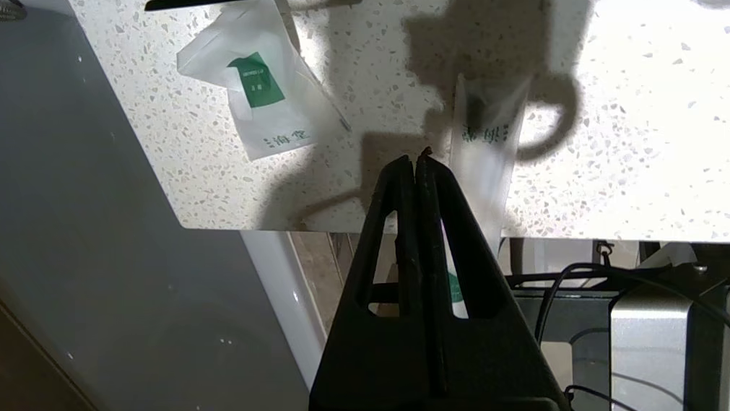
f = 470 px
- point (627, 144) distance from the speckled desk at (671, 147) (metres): 0.02
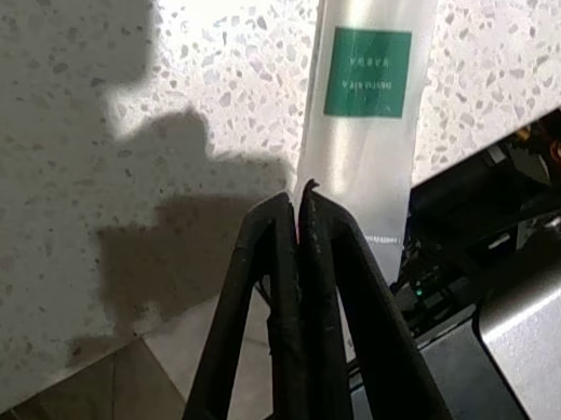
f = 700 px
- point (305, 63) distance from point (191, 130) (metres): 0.04
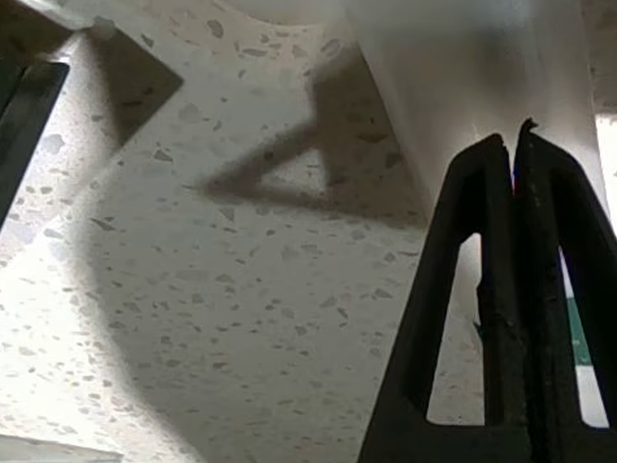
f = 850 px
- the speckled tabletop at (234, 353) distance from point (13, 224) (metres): 0.06
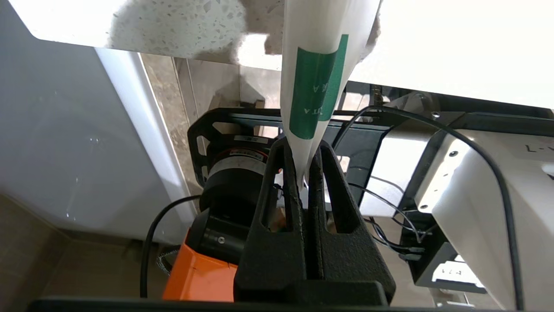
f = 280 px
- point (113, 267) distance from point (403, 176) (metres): 1.51
